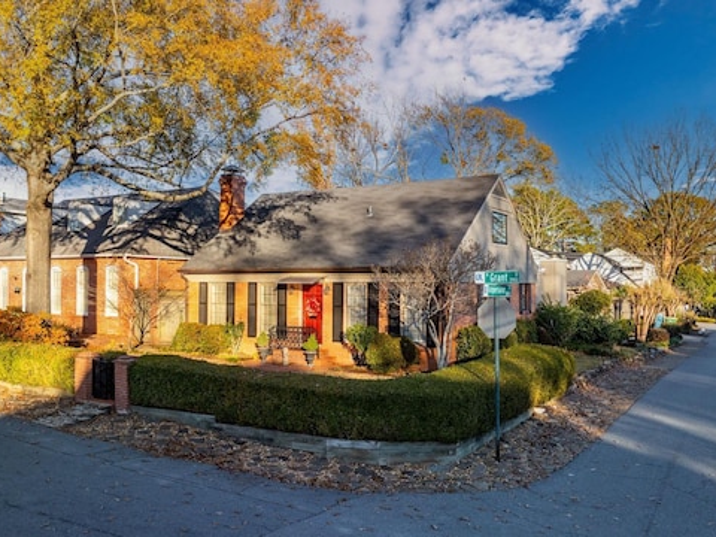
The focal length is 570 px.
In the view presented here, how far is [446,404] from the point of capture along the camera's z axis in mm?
8683

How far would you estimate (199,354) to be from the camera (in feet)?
60.9

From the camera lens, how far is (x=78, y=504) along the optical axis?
669cm

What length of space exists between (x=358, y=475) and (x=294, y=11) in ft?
42.2

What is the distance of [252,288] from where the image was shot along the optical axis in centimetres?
1933

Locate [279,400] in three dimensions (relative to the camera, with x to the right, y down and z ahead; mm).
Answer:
(-1263, 2124, 9204)

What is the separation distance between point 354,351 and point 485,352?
3854 mm

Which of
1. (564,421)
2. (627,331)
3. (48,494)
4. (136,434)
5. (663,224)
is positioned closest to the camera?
(48,494)

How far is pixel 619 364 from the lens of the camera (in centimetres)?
2056

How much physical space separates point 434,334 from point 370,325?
2978 millimetres

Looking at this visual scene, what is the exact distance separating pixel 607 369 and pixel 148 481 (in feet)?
52.2

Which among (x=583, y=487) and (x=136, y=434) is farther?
(x=136, y=434)

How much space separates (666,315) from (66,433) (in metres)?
41.4

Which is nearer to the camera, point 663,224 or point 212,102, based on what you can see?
point 212,102

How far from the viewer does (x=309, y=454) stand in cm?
882

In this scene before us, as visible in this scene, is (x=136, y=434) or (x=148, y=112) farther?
(x=148, y=112)

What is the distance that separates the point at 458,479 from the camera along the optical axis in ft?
26.5

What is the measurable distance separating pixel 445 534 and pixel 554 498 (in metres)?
2.05

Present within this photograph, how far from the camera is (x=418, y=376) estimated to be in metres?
9.82

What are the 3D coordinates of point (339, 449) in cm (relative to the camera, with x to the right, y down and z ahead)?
(-28, 273, 864)

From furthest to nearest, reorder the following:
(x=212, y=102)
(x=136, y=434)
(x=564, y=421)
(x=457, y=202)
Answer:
1. (x=457, y=202)
2. (x=212, y=102)
3. (x=564, y=421)
4. (x=136, y=434)

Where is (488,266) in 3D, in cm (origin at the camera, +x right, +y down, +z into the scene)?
(350, -6, 1557)

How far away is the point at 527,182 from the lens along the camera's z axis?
44026 millimetres
